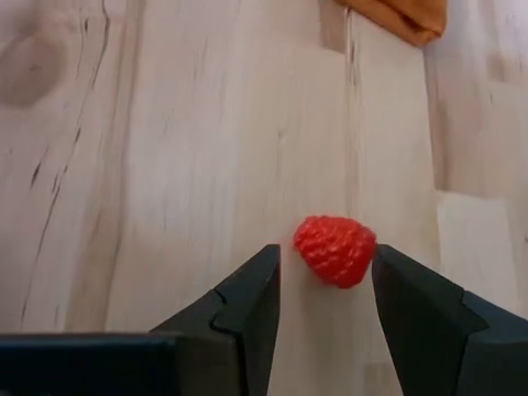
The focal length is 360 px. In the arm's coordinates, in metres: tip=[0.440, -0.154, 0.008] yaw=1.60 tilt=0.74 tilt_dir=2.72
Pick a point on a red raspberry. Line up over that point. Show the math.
Red raspberry: pixel (333, 241)
Going straight down, the gripper lands at: (328, 264)
Error right in the image ≈ 0.001 m
Error up in the image ≈ 0.007 m
Image right, in the arm's axes = (cos(yaw), sin(yaw)) = (cos(1.60), sin(1.60)) = (-0.029, 1.000)
Image up, in the arm's axes = (-sin(yaw), cos(yaw)) = (-1.000, -0.029)
Move = error right × image right + error up × image up = 0.001 × (-0.029, 1.000) + 0.007 × (-1.000, -0.029) = (-0.007, 0.001) m
New position = tip + move = (0.440, -0.154) + (-0.007, 0.001) = (0.433, -0.153) m
Length of the move = √((-0.007)² + 0.001²) = 0.007 m
Lined up to begin with (within 0.02 m)? 0.007 < 0.02, so yes
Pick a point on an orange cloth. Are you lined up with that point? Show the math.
Orange cloth: pixel (414, 18)
Going straight down, the gripper lands at: (328, 264)
Error right in the image ≈ 0.051 m
Error up in the image ≈ 0.120 m
Image right, in the arm's axes = (cos(yaw), sin(yaw)) = (cos(1.60), sin(1.60)) = (-0.029, 1.000)
Image up, in the arm's axes = (-sin(yaw), cos(yaw)) = (-1.000, -0.029)
Move = error right × image right + error up × image up = 0.051 × (-0.029, 1.000) + 0.120 × (-1.000, -0.029) = (-0.121, 0.048) m
New position = tip + move = (0.440, -0.154) + (-0.121, 0.048) = (0.319, -0.106) m
Length of the move = √((-0.121)² + 0.048²) = 0.130 m
Lined up (within 0.02 m)? 0.130 ≥ 0.02, so no
